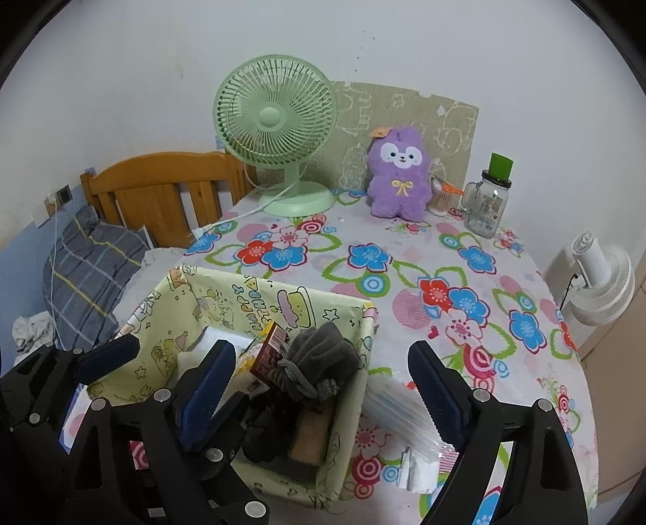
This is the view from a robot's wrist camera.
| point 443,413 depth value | 7.2 cm |
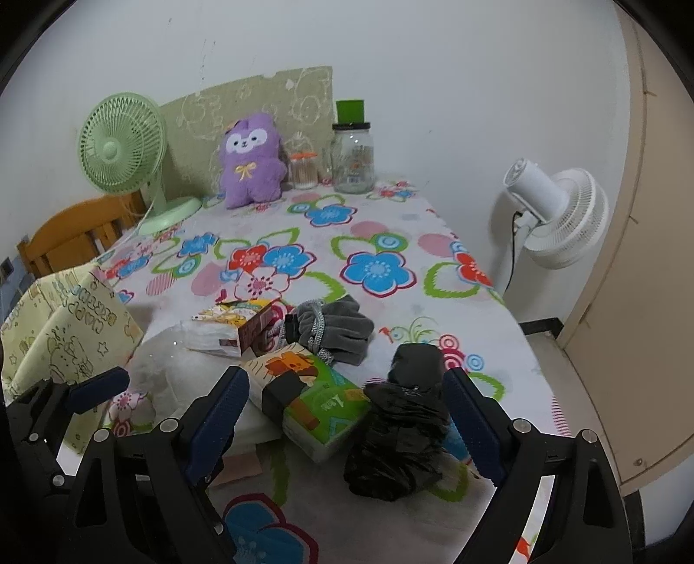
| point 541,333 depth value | 107.8 cm |
